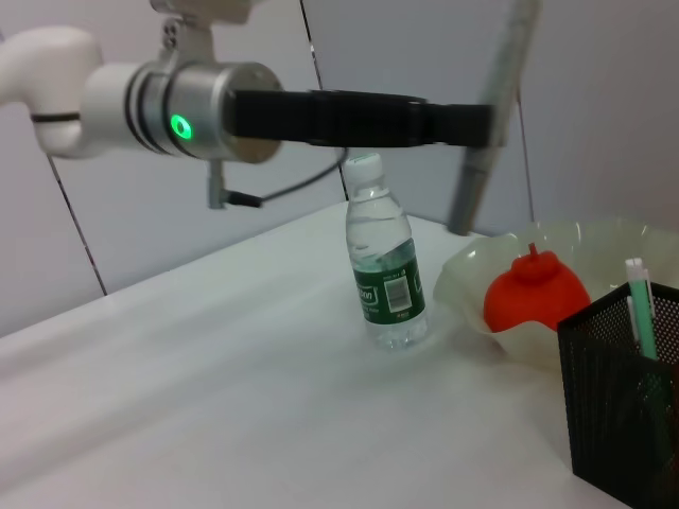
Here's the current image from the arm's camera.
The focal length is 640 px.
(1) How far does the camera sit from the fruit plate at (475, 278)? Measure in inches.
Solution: 24.2
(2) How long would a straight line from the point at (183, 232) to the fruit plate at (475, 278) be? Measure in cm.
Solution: 49.7
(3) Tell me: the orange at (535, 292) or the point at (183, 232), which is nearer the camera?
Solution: orange at (535, 292)
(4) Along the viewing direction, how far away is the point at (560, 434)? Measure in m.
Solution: 0.448
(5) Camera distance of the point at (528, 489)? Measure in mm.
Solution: 408
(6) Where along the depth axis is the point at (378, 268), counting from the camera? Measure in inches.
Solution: 22.2
